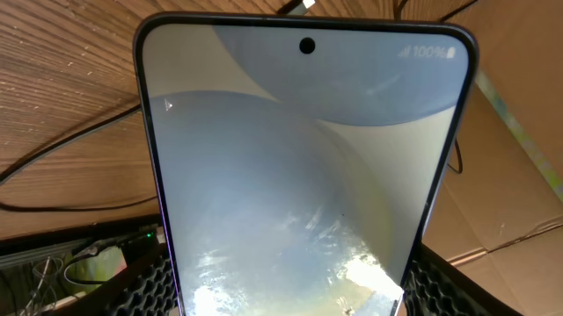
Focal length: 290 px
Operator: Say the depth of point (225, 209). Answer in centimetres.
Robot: 7.9 centimetres
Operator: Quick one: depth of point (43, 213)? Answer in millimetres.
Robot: 322 millimetres
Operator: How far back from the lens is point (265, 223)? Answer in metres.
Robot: 0.081 metres
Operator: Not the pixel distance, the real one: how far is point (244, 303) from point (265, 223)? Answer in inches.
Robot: 1.3 inches
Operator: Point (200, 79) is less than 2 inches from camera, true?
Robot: no
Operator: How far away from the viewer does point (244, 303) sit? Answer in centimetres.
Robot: 9.5 centimetres
